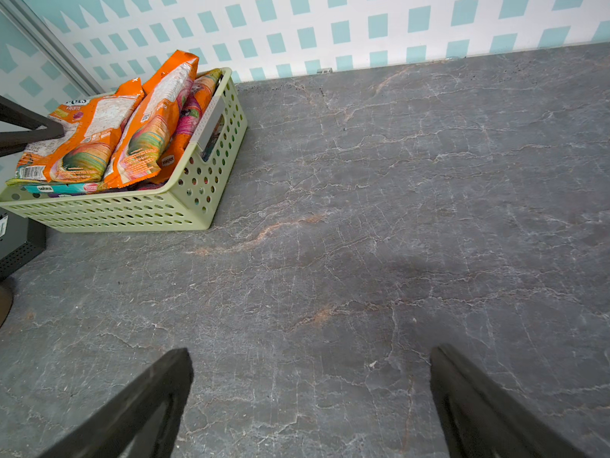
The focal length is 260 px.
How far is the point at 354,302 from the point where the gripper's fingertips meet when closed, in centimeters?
14.7

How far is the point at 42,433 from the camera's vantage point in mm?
253

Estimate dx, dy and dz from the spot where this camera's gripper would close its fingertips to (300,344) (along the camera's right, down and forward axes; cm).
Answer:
(-0.6, 4.7, 13.4)

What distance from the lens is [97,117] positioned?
374 millimetres

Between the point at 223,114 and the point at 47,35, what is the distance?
0.577m

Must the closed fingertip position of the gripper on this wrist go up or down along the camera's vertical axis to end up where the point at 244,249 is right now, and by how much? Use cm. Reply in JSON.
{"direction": "up", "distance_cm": 2.6}

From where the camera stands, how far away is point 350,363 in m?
0.213

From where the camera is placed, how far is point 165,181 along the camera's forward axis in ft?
0.963

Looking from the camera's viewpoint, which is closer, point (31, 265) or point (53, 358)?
point (53, 358)

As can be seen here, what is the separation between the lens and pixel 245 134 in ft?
1.352

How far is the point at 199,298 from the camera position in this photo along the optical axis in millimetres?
282

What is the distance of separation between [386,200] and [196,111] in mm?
250

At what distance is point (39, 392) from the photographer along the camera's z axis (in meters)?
0.275

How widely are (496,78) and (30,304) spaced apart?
2.226 feet

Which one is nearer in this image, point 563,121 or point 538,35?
point 563,121

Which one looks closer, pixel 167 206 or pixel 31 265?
pixel 167 206

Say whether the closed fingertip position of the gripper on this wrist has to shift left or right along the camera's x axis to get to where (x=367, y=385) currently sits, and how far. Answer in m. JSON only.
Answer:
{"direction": "right", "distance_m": 0.047}

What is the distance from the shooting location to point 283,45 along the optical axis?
1.538ft

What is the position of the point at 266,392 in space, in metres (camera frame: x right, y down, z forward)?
(-0.032, 0.128, 0.219)

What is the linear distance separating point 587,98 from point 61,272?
68.8 cm

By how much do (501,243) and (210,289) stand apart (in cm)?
28.8

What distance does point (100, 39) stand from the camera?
55.8cm

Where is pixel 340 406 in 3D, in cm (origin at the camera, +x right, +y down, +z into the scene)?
(2.7, 12.7, 20.0)

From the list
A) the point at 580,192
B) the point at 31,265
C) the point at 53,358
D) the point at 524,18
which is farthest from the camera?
the point at 31,265

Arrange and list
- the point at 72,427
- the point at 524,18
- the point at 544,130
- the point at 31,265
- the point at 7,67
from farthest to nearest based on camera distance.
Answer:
the point at 7,67, the point at 31,265, the point at 524,18, the point at 544,130, the point at 72,427

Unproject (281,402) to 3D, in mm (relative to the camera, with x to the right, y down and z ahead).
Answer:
(-19, 131, 212)

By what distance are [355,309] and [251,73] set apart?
0.500m
